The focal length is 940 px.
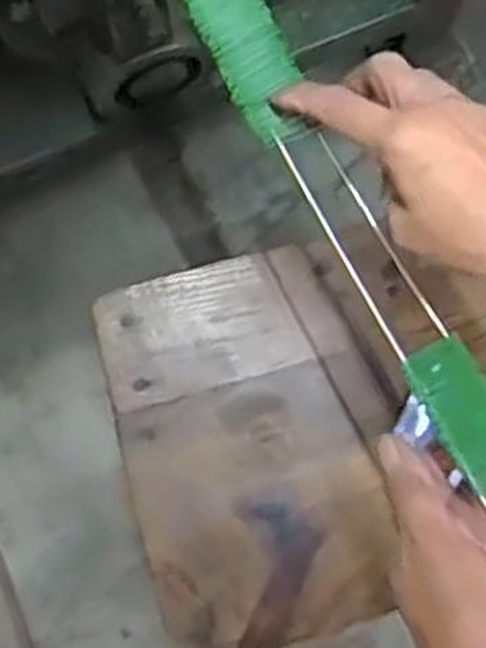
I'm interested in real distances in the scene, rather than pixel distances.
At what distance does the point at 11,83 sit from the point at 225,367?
24.63 inches

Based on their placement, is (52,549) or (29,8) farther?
(52,549)

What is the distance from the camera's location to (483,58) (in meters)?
1.15

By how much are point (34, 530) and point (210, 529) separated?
20.01 inches

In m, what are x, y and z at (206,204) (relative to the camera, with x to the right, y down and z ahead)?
(-0.045, -0.147, 1.144)

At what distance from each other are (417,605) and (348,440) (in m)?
0.26

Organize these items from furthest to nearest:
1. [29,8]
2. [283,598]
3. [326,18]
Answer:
[326,18] → [29,8] → [283,598]

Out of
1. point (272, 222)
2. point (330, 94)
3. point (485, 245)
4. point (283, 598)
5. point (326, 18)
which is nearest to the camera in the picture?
point (485, 245)

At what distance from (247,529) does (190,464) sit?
2.19 inches

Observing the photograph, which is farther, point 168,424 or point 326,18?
point 326,18

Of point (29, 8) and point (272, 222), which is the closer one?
point (29, 8)

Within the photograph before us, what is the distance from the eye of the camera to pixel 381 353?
655 millimetres

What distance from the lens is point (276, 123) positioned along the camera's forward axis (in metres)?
0.47

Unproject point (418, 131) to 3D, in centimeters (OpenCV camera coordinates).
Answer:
(7.5, -8.1, 38.9)

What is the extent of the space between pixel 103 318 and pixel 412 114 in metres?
0.31

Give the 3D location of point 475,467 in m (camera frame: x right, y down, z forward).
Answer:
(0.105, 0.064, 0.429)

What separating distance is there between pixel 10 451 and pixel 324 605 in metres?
0.57

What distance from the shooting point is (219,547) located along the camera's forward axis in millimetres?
628

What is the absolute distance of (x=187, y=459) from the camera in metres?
0.64

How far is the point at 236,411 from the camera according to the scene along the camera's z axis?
2.129 feet

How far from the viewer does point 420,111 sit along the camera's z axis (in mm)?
394

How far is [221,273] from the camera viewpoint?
663 millimetres

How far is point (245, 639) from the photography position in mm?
620
